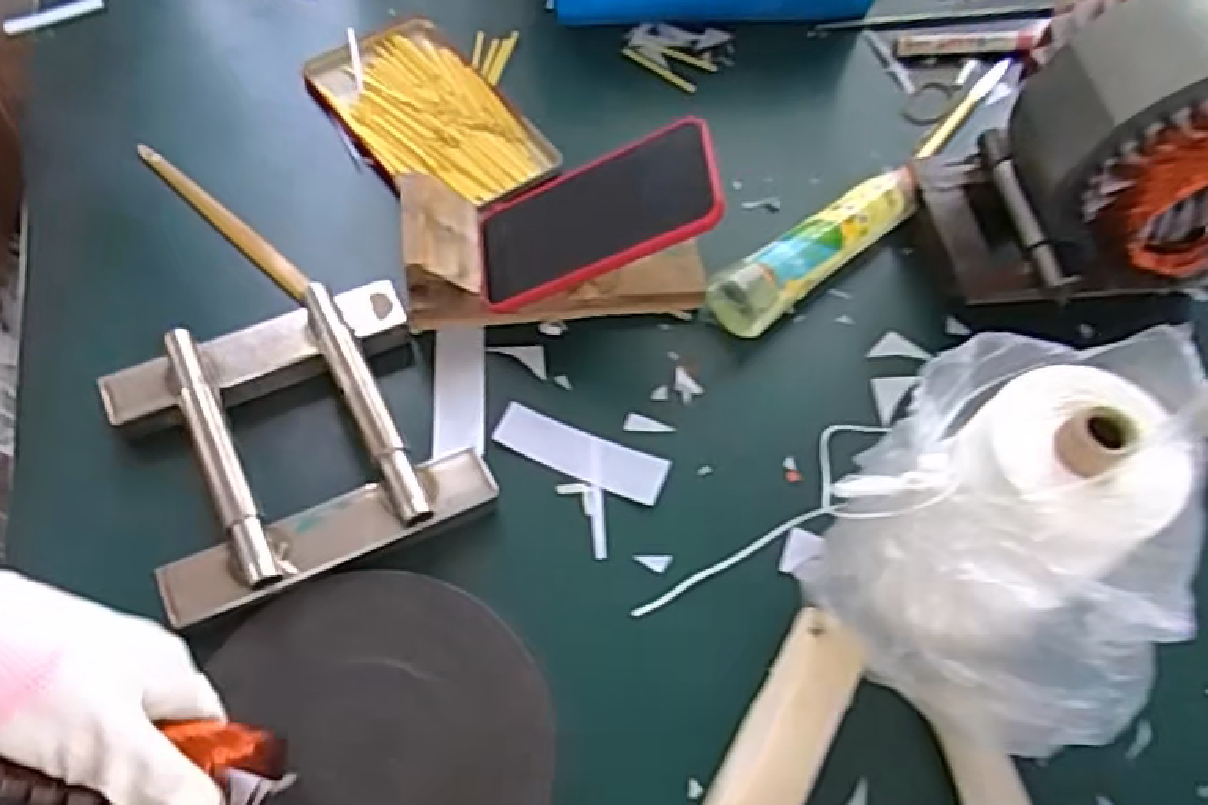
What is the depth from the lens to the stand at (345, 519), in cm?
56.7
